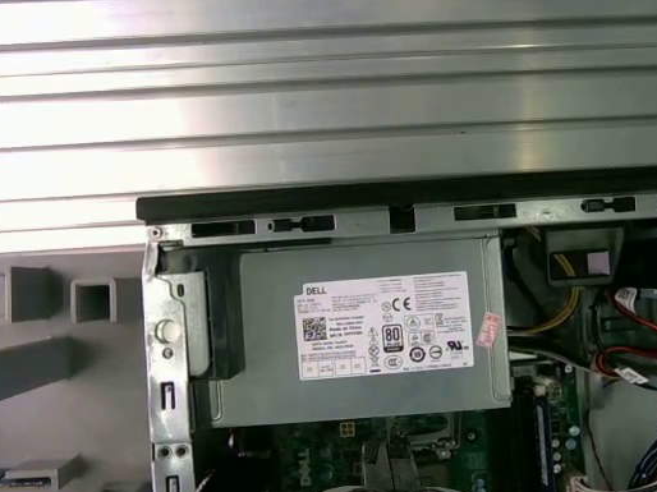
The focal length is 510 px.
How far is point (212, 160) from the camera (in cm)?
38.4
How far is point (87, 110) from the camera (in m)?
0.38
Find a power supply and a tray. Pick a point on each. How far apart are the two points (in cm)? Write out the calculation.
Power supply: at (372, 331), depth: about 22.4 cm
Tray: at (28, 369), depth: about 32.2 cm
Offset in the image plane: about 22.2 cm
Depth offset = 32.2 - 22.4 = 9.8 cm
Total distance = sqrt(offset in the image plane^2 + depth offset^2) = sqrt(22.2^2 + 9.8^2) = 24.3 cm
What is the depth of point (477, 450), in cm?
36.5
